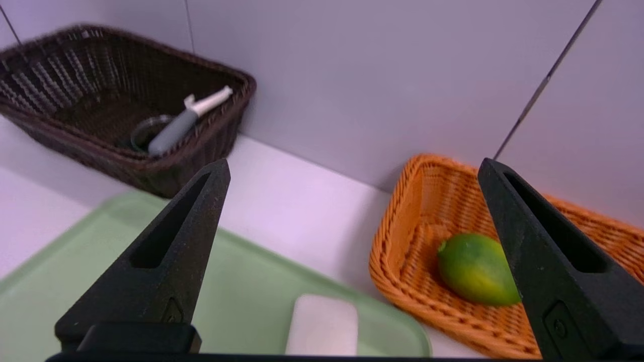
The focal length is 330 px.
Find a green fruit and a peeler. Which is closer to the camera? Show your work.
Green fruit: pixel (475, 269), depth ≈ 30.0 cm
Peeler: pixel (184, 122), depth ≈ 37.6 cm
Comparison: 30.0 < 37.6
Closer: green fruit
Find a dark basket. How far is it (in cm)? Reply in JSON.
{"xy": [60, 60], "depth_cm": 44.6}
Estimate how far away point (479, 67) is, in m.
0.309
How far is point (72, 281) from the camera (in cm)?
31.3
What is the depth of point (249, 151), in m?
0.481
